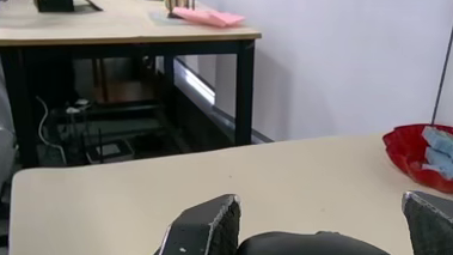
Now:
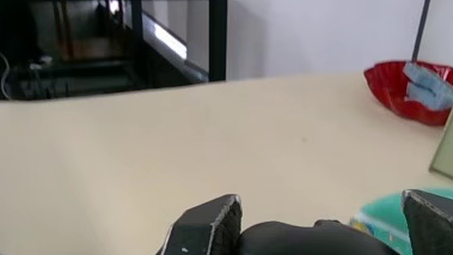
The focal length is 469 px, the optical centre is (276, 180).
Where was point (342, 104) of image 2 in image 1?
[361, 169]
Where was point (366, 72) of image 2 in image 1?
[385, 136]
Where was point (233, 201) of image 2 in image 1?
on the gripper
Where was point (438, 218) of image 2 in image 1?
on the gripper
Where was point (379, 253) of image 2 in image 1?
on the gripper
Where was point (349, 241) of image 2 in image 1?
on the gripper
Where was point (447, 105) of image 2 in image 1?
out of view
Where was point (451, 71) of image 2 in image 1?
out of view
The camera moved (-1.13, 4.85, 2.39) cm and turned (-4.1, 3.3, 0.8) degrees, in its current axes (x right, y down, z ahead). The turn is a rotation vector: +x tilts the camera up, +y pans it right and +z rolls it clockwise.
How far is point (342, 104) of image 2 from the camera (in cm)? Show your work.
In image 1: (361, 169)
Lens distortion: small
Without the rotation = (361, 169) rotated by (4.1, -3.3, -0.8) degrees = (333, 135)
Shift in y = 135 − 104 = 31 px
Pixels from centre = 135 − 180 = -45 px
Depth = (focal length × move down − pixels from centre × move ahead) / shift = (469 × 4.85 − (-45) × 2.39) / 31 = (2274.65 − (-107.55)) / 31 = 2382.2 / 31 = 76.8 cm
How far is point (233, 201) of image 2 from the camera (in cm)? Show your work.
In image 1: it moves with the camera, so can't triangulate
Estimated depth ≈ 9.0 cm
